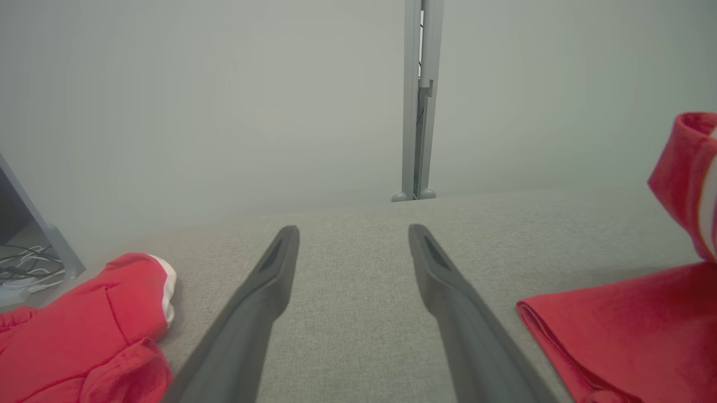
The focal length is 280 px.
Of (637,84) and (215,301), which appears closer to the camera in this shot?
(215,301)

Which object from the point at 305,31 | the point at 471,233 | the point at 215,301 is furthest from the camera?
the point at 305,31

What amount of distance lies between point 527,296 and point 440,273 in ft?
0.668

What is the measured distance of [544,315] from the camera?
0.201 meters

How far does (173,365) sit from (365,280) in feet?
0.540

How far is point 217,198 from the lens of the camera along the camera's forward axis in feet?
2.273

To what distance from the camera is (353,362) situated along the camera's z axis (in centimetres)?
19.3

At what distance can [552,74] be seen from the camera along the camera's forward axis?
605 millimetres

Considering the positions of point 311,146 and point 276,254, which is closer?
point 276,254

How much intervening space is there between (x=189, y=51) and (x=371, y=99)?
379 millimetres

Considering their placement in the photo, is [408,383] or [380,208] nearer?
[408,383]

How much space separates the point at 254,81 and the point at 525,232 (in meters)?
0.557

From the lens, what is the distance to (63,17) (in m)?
0.484

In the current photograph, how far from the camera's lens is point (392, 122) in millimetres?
634

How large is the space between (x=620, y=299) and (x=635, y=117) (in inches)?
28.19

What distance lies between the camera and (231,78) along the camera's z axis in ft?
1.854

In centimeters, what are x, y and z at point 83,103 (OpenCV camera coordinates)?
(-58.7, -20.0, 56.2)

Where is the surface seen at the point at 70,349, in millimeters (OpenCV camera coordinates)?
(-201, 107, 181)

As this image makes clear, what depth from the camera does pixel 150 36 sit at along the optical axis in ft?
1.696

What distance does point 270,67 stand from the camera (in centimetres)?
56.1

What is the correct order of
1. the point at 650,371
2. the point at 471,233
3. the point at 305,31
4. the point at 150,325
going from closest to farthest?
the point at 650,371
the point at 150,325
the point at 471,233
the point at 305,31

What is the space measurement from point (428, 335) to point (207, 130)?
61.4 centimetres

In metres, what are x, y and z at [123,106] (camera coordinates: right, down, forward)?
(-0.501, -0.194, 0.573)
